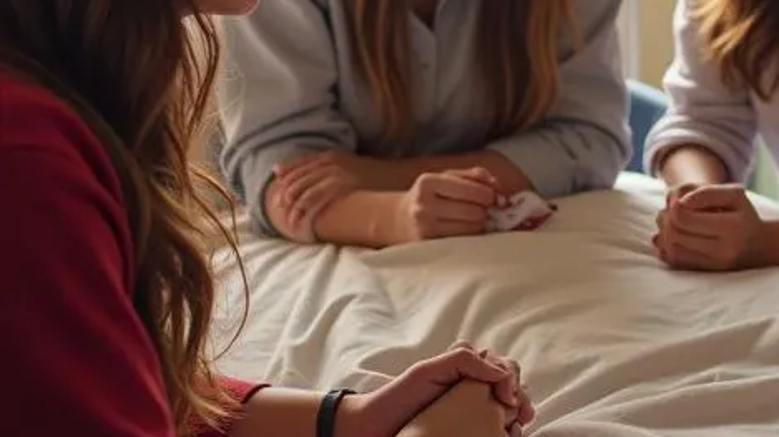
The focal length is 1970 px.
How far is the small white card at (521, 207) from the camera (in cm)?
193.2
